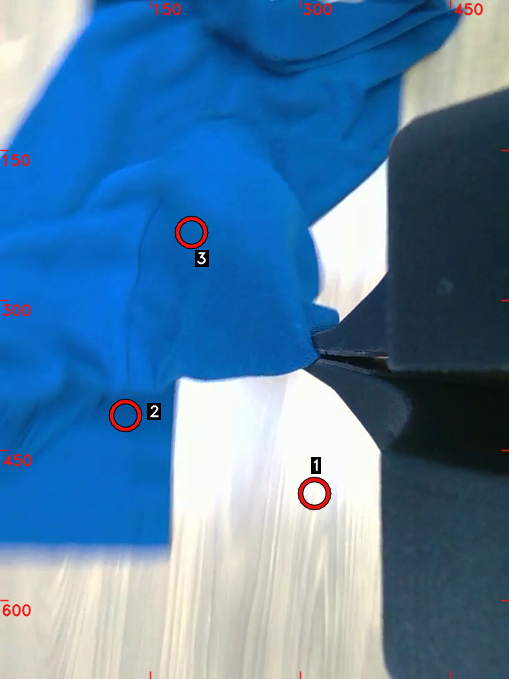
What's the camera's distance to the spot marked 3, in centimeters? 30.7cm, roughly.
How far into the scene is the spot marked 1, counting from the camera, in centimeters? Somewhere near 33.6cm.
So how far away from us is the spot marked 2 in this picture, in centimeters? It's about 32.2cm away.
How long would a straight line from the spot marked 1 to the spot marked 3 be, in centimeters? Somewhere around 22.7cm.
